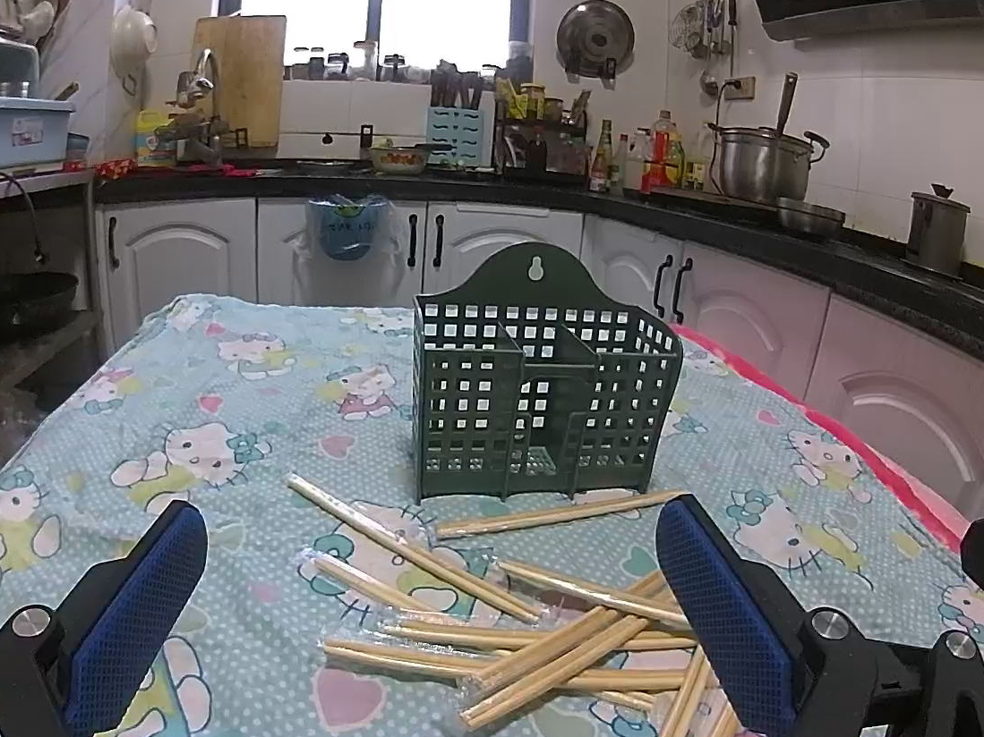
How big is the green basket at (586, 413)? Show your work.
True span: about 17.3 cm
Opposite edges: (543, 243), (550, 490)
Span in the image = sqrt((550 - 543)^2 + (490 - 243)^2) = 247 px
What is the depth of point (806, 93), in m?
1.099
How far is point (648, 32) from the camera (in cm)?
165.9
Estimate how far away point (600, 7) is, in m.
1.577
